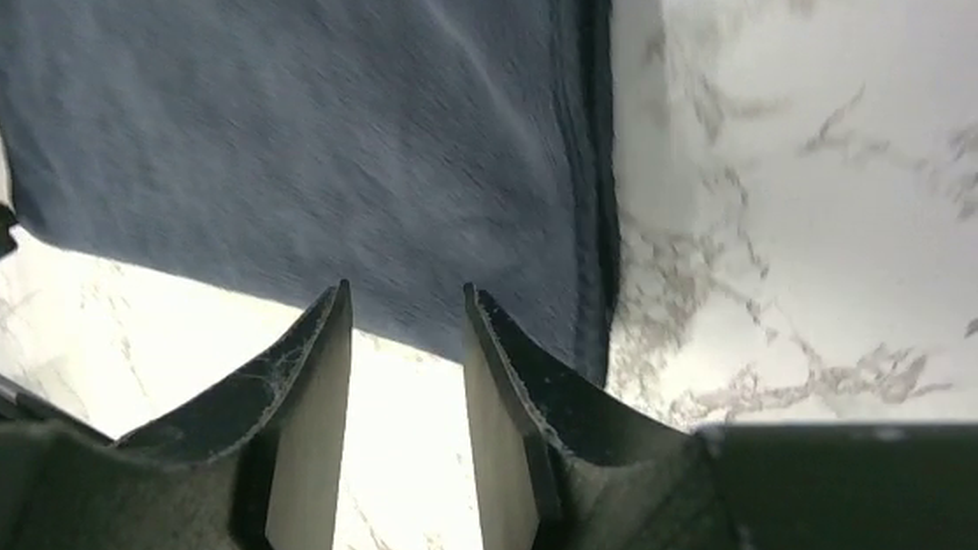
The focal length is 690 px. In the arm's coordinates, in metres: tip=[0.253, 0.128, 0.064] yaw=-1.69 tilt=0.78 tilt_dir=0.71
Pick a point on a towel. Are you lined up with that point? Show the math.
Towel: at (281, 30)
Where the gripper would land if lowered vertically: (505, 236)
Error right in the image ≈ -0.074 m
Error up in the image ≈ 0.050 m
Image right, in the arm's axes = (cos(yaw), sin(yaw)) = (cos(-1.69), sin(-1.69)) = (-0.119, -0.993)
Image up, in the arm's axes = (-sin(yaw), cos(yaw)) = (0.993, -0.119)
Move = error right × image right + error up × image up = -0.074 × (-0.119, -0.993) + 0.050 × (0.993, -0.119) = (0.058, 0.068) m
Target = tip + move = (0.253, 0.128) + (0.058, 0.068) = (0.311, 0.196) m
Distance to move = √(0.058² + 0.068²) = 0.089 m
Lined up (within 0.02 m)? 0.089 ≥ 0.02, so no
